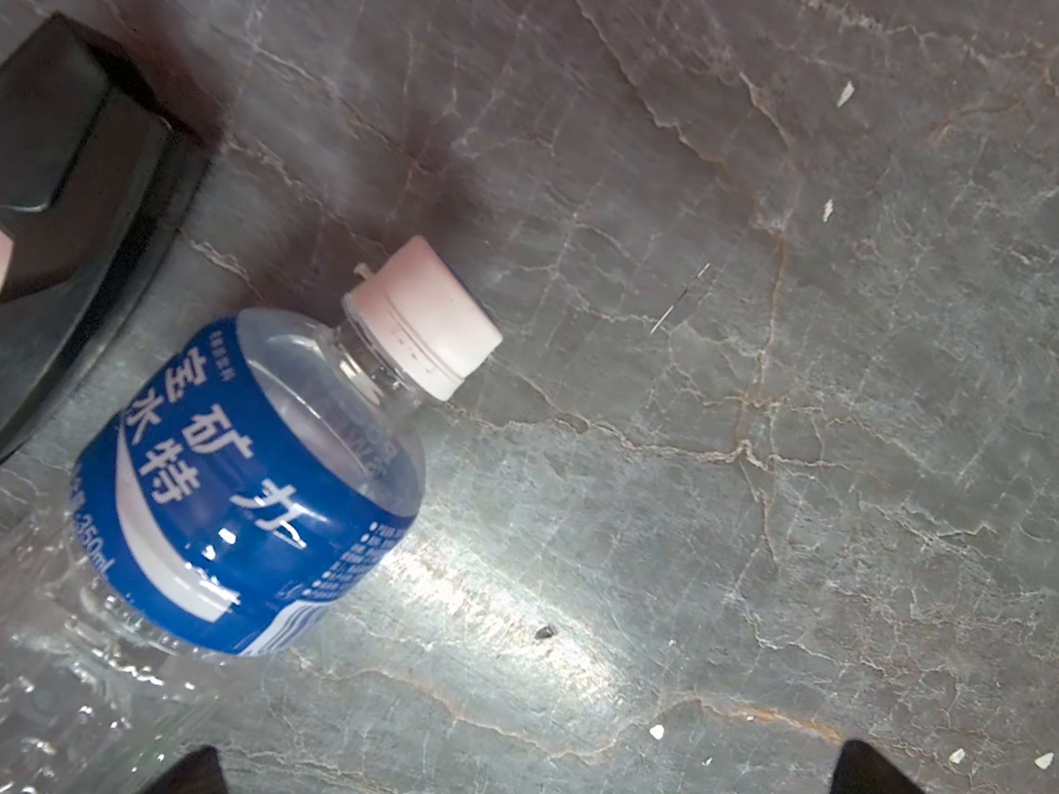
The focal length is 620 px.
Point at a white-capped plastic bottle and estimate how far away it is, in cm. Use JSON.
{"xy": [244, 492], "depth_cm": 11.6}
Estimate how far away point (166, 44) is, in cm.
14.6
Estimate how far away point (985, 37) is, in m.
0.175
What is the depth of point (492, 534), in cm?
19.9
